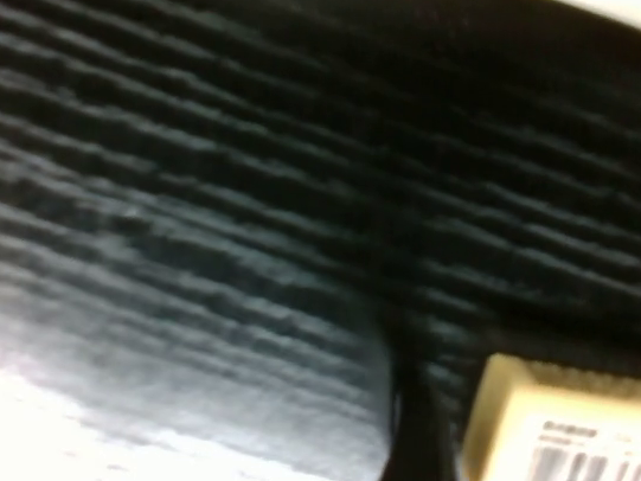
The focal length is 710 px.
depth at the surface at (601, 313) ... 5 in
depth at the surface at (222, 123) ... 4 in
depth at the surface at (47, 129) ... 4 in
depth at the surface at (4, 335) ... 4 in
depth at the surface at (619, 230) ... 4 in
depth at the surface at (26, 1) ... 4 in
